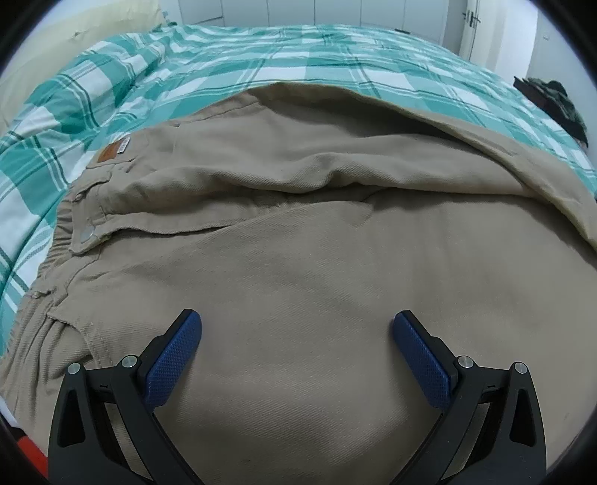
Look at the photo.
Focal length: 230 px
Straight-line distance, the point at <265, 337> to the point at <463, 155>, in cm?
Roughly 19.5 cm in a straight line.

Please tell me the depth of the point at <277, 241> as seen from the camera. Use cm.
11.5 cm.

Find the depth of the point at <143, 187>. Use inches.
4.9 in from the camera.

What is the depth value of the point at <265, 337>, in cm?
Maybe 9.1 cm.

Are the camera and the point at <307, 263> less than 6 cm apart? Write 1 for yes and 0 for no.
0

